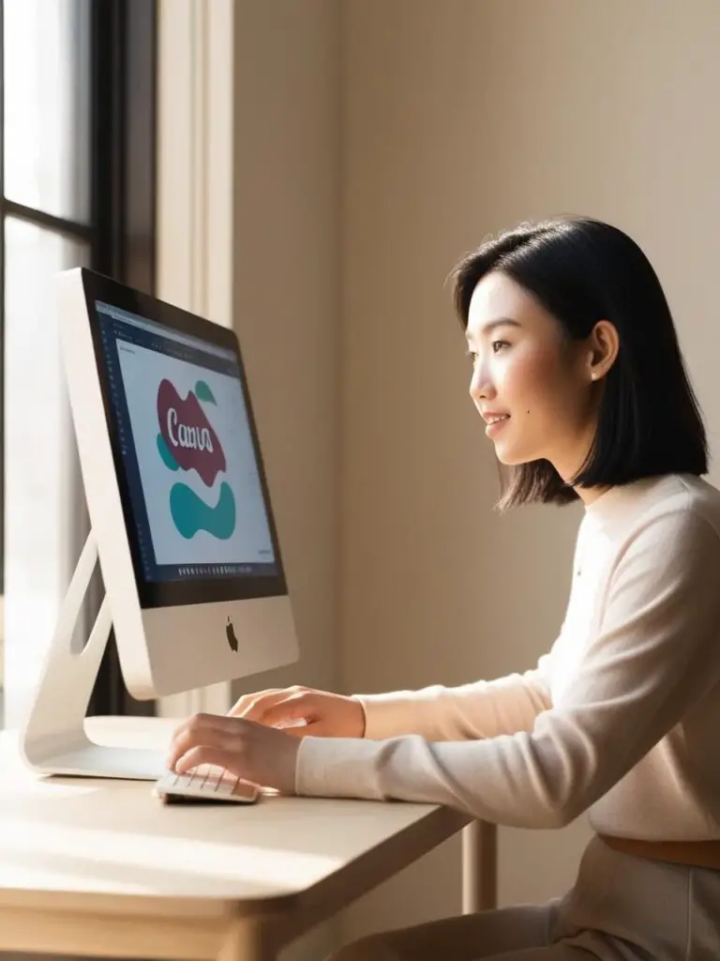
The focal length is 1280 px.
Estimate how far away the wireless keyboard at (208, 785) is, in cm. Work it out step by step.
Opposite edges: (156, 790), (260, 791)
Real size ≈ 8.7 cm
Apparent size = √((260 − 156)² + (791 − 790)²) = 104 px
Distance from the camera = focal length × real size / apparent size = 1280 × 8.7 / 104 = 107.1 cm
